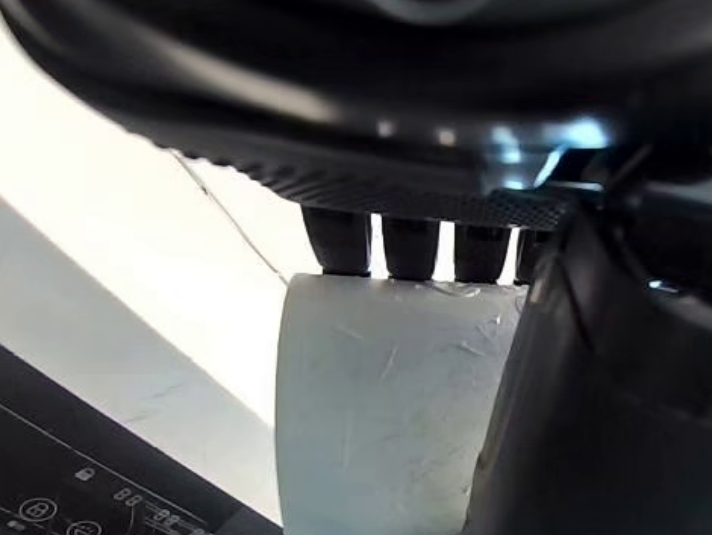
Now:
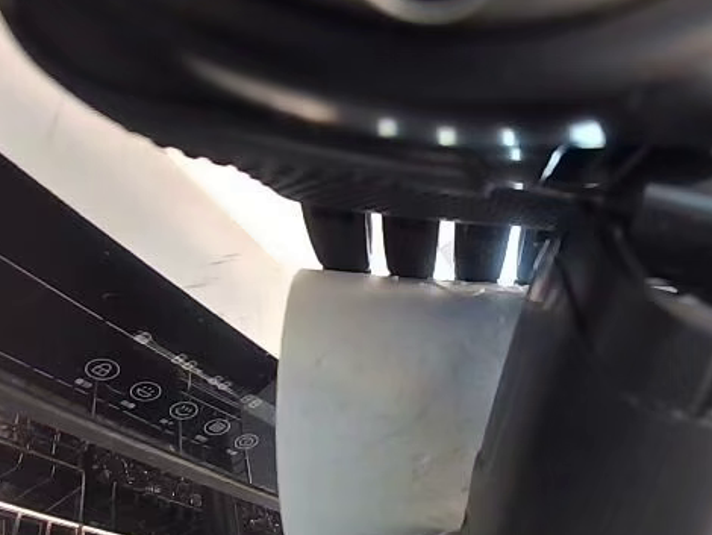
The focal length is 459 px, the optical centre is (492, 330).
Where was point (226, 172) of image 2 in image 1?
[189, 320]
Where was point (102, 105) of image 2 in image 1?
on the gripper
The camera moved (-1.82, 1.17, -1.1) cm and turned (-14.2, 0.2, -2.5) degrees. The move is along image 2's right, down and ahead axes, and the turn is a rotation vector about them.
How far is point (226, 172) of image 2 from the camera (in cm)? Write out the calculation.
Same point in image 1: (189, 320)
Lens distortion: small
Corrected for the turn = (189, 320) rotated by (14.2, -0.2, 2.5) degrees = (177, 189)
Disparity in x = 177 - 226 = -49 px
Pixels from centre = 177 - 492 = -315 px
Depth = (focal length · move right - pixels from centre · move ahead) / disparity = (459 · (-1.82) - (-315) · (-1.1)) / (-49) = (-835.38 - 346.5) / (-49) = -1181.88 / (-49) = 24.1 cm
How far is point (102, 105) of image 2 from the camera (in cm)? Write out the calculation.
Same point in image 1: it moves with the camera, so can't triangulate
Depth ≈ 5.1 cm
